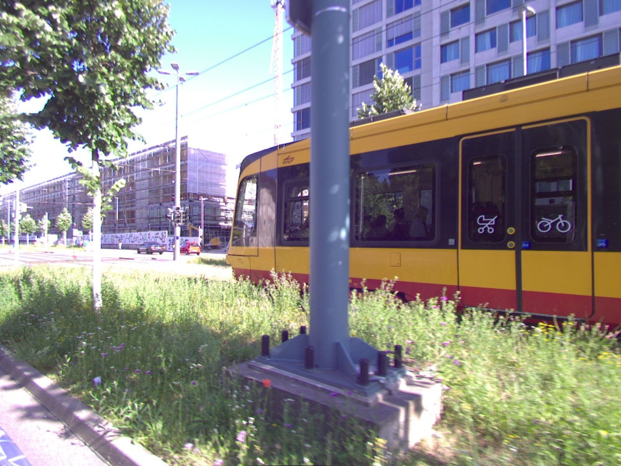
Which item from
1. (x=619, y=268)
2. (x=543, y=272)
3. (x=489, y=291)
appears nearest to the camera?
(x=619, y=268)

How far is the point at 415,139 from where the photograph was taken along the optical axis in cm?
610

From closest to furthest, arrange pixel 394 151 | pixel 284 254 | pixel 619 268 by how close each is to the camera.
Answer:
pixel 619 268 < pixel 394 151 < pixel 284 254

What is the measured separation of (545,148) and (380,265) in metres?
2.75

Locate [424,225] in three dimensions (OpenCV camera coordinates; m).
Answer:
(1.85, -0.11, 6.42)

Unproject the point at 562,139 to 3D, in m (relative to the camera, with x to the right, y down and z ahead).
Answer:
(3.07, -1.11, 4.87)

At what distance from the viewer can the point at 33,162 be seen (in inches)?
559

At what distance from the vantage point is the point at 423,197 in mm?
6374

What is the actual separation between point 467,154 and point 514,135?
62cm

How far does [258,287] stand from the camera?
790 centimetres

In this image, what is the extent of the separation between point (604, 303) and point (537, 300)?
661 millimetres

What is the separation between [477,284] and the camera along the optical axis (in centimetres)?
545

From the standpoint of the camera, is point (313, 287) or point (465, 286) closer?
point (465, 286)

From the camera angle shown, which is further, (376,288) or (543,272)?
(376,288)

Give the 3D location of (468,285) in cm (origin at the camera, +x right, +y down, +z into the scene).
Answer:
(219, 71, 550)

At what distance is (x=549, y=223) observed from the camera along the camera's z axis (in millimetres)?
4875

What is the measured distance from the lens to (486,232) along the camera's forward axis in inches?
212

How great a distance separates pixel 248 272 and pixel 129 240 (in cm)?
6845

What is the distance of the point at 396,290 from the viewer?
20.3 ft

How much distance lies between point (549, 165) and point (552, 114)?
0.62 metres

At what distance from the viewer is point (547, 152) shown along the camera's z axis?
4972mm

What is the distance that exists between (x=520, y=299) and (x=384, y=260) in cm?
197

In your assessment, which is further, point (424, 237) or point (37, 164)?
point (37, 164)
